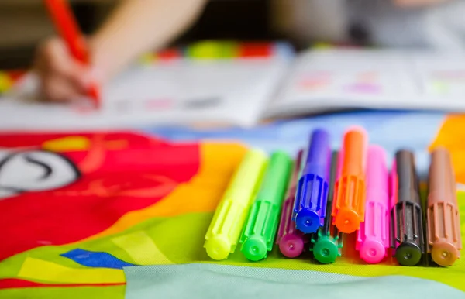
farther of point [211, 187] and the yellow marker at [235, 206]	Point [211, 187]
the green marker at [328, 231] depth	0.37 m
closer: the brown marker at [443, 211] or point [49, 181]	The brown marker at [443, 211]
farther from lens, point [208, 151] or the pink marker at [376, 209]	Point [208, 151]
